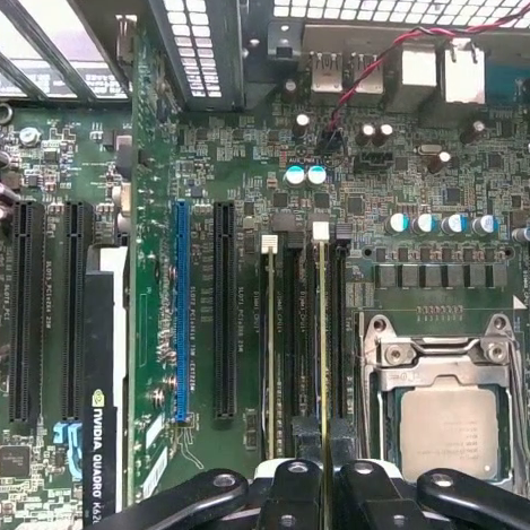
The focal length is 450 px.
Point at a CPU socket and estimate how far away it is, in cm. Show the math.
Position in the image: (448, 424)
Edges: (362, 405), (524, 405)
Size in the image = 524 - 362 = 162 px
Physical size ≈ 7.4 cm
Distance from the camera = focal length * physical size / size in the image = 450 * 7.4 / 162 = 20.6 cm
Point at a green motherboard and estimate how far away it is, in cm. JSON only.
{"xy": [431, 180], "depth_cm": 20.5}
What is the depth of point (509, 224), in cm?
20.7
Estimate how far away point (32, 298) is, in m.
0.184
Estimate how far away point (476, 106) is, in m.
0.183
